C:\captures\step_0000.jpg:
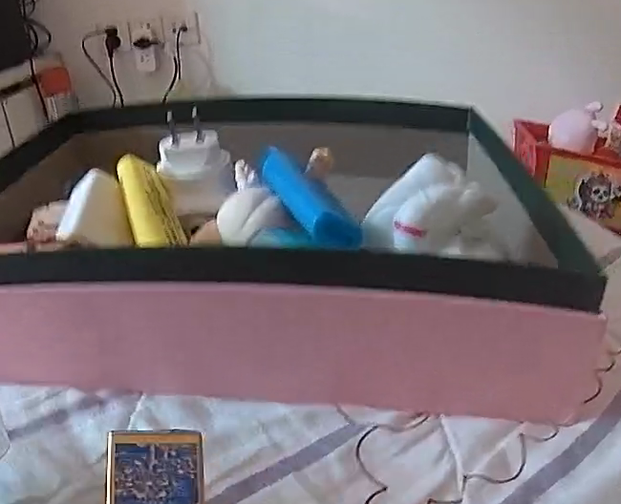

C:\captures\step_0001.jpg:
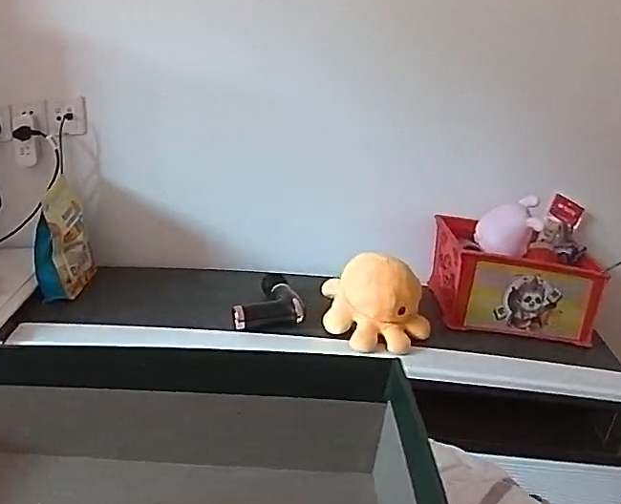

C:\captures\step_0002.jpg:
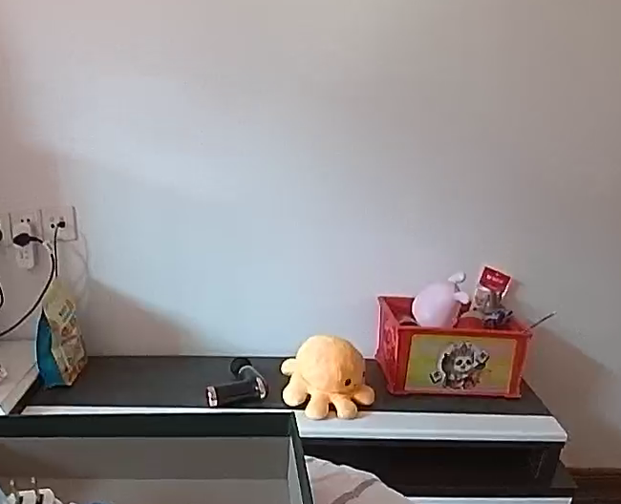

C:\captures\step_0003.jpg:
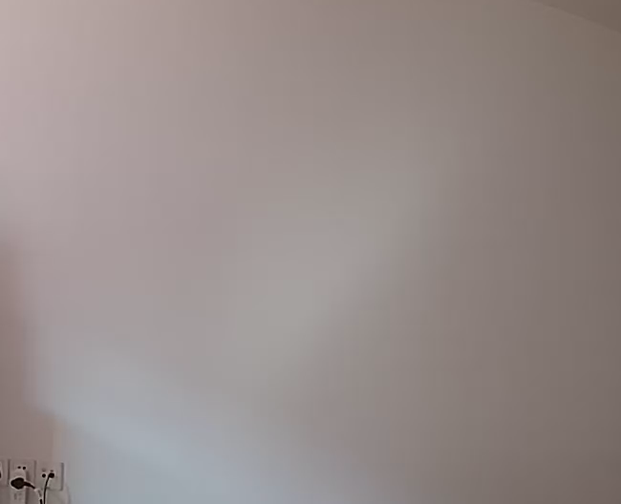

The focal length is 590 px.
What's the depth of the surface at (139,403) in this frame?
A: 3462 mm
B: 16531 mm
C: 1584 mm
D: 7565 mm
C
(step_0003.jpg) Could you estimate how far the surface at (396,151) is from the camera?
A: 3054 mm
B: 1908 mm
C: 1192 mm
B
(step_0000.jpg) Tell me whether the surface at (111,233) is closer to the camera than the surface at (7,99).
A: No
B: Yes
B
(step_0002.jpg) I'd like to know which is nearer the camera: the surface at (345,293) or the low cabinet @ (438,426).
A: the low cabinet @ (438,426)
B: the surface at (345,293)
A
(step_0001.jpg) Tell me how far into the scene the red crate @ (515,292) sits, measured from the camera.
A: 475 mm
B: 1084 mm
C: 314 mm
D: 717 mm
B
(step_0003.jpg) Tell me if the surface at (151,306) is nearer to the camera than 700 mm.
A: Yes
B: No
B
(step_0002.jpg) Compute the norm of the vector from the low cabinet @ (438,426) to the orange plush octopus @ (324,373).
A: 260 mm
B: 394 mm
A
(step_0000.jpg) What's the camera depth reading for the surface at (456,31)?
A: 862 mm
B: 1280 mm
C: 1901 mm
B
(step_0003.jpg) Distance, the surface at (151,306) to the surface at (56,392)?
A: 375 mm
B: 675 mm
A
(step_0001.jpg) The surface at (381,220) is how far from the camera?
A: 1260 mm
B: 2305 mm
A
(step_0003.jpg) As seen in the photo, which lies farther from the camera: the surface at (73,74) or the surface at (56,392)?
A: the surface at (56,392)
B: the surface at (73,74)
B
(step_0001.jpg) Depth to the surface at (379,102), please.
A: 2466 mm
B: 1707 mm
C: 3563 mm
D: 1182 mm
D
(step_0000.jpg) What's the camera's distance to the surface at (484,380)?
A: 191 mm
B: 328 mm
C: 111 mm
A
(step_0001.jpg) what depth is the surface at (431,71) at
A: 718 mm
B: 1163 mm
B
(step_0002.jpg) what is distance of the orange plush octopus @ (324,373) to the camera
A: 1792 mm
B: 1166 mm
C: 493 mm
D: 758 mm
B
